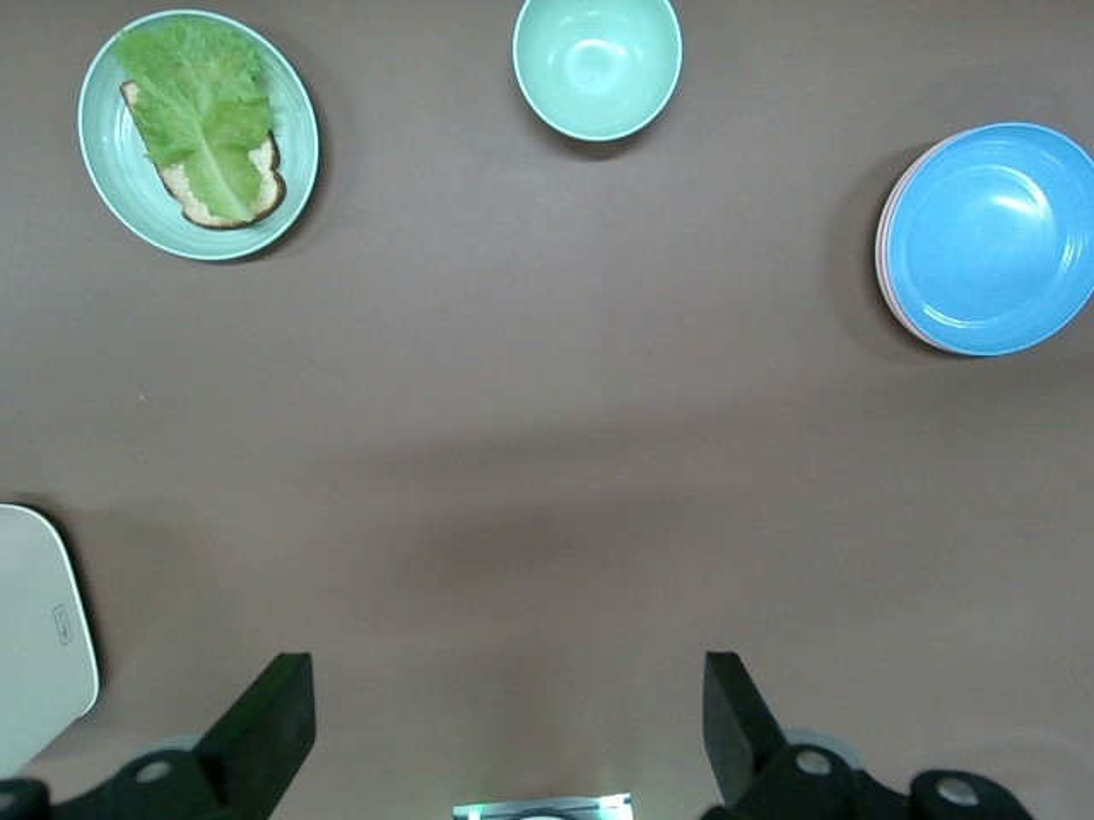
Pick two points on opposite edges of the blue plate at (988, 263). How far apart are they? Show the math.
Real span ≈ 19.7 cm
Edge pixels: (988, 127), (988, 354)
Span in the image = 354 − 127 = 227 px
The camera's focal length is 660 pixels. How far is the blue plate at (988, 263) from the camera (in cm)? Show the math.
Depth = focal length × real span / span in the image = 660 × 19.7 / 227 = 57.3 cm
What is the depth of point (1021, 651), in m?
0.69
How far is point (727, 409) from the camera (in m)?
0.63
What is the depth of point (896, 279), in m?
0.59
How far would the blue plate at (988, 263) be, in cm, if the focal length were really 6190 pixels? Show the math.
Depth = focal length × real span / span in the image = 6190 × 19.7 / 227 = 537.2 cm
